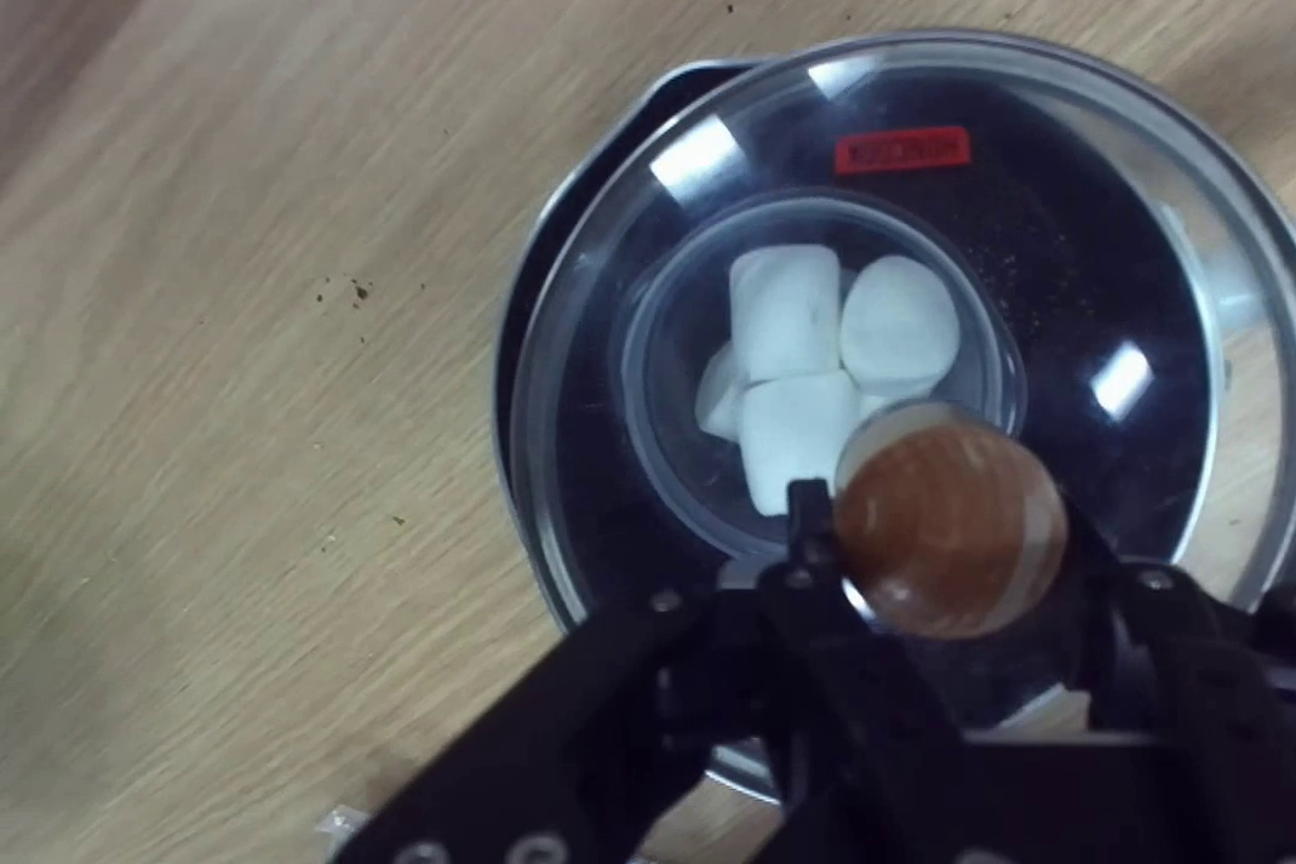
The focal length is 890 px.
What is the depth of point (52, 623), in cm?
34.2
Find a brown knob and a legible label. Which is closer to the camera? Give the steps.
Brown knob: at (950, 514), depth ≈ 14.1 cm
Legible label: at (923, 147), depth ≈ 18.3 cm
Comparison: 14.1 < 18.3
Closer to the camera: brown knob
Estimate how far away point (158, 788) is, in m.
0.355
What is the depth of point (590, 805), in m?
0.093
